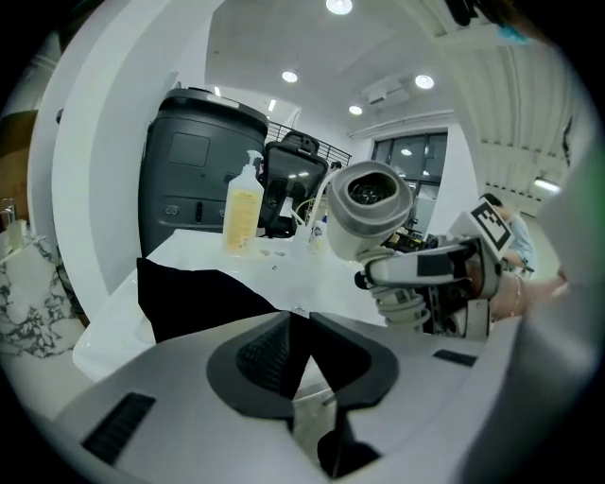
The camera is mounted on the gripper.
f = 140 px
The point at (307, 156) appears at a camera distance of 960 millimeters.
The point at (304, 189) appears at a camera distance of 1143 millimeters.
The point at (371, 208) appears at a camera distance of 103 millimeters.
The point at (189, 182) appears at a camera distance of 465 millimeters.
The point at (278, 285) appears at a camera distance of 489 millimeters.
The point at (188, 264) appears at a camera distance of 318 millimeters.
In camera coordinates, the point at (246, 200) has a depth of 364 millimeters.
